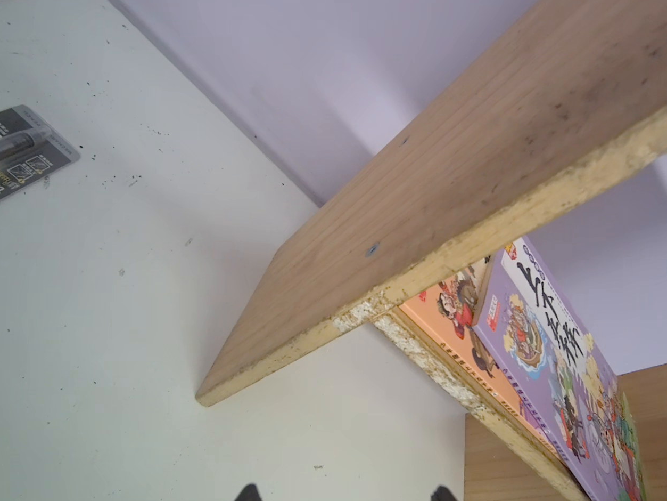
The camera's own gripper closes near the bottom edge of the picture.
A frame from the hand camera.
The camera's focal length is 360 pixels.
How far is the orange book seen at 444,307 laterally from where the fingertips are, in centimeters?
5.5 centimeters right, roughly.
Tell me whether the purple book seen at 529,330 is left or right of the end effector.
Right.
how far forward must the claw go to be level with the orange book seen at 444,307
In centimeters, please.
11.3 centimeters along the approach axis.
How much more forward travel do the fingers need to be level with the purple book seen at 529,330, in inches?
Around 6.3 inches forward.
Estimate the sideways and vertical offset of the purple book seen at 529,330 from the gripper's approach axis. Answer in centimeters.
It's 13.4 centimeters right and 5.1 centimeters down in the gripper's frame.
